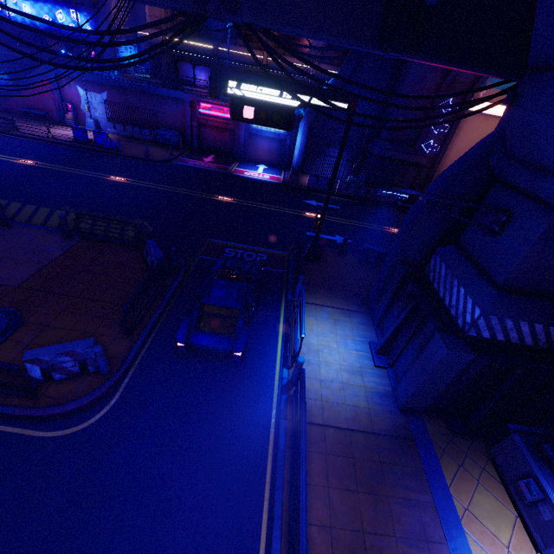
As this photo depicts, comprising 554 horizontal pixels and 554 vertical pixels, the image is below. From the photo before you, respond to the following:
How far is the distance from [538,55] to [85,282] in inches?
550

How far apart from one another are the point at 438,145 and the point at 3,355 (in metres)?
28.4

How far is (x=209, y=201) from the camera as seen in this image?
18.7 meters

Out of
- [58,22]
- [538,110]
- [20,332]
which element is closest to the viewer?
[538,110]

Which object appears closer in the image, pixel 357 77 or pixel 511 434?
pixel 511 434

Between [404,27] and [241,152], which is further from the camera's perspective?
[241,152]

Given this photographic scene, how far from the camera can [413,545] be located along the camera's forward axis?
5.78 meters

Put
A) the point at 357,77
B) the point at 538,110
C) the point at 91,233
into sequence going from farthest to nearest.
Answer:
1. the point at 357,77
2. the point at 91,233
3. the point at 538,110

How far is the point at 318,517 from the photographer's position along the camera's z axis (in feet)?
19.4

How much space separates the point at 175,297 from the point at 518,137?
11.0 meters

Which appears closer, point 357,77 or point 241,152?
point 357,77

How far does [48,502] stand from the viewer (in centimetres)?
554

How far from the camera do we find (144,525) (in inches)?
217

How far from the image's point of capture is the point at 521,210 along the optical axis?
6289mm

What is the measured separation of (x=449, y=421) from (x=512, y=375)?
2.30 m

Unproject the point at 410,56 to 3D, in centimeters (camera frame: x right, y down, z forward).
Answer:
(371, -612, 769)

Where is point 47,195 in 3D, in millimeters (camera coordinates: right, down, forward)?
(-13035, -4640, 15711)

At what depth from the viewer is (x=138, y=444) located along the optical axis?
21.7 ft

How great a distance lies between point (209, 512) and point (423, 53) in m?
12.5

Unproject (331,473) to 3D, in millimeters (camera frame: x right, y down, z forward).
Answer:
(1310, 4693, 6602)

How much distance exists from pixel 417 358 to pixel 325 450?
3.51 meters

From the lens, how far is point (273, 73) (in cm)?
2867

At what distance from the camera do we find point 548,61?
517cm
